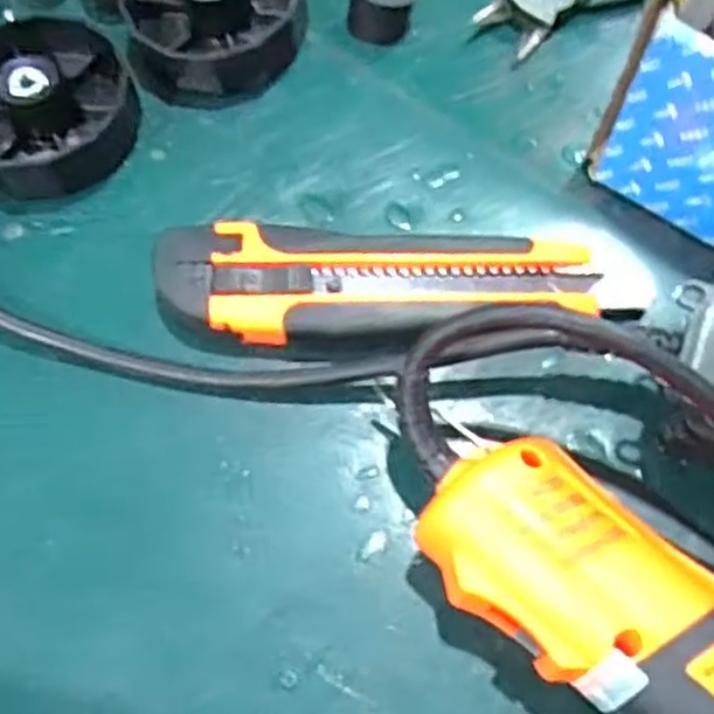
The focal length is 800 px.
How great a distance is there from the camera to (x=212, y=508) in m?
0.24

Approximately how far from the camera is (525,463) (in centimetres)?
20.9

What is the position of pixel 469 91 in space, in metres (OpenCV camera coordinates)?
(0.043, -0.101, 0.308)

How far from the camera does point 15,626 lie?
0.23 meters

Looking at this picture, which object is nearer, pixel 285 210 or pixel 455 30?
pixel 285 210

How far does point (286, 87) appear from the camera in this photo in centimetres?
31.0

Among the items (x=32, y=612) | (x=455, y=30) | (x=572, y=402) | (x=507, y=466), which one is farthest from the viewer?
(x=455, y=30)

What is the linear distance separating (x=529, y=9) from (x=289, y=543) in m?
0.22

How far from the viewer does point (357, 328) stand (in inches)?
10.29

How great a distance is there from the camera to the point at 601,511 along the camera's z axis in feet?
0.68

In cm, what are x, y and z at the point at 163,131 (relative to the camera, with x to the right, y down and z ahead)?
(-7.3, -8.5, 30.4)

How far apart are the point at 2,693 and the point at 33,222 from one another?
0.517ft

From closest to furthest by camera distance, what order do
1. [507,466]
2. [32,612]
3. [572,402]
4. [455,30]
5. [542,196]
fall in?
[507,466] → [32,612] → [572,402] → [542,196] → [455,30]

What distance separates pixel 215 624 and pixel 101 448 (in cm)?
6.5

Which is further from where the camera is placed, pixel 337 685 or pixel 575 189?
pixel 575 189

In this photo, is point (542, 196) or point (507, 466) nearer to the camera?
point (507, 466)

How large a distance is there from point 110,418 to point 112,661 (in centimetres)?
7.2

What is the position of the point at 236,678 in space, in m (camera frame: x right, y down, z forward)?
(-0.034, 0.090, 0.223)

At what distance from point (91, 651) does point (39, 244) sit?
140mm

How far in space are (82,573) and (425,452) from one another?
0.350 feet

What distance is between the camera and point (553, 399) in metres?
0.26

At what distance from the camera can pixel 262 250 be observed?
264 mm

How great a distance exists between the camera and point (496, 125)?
11.80 inches
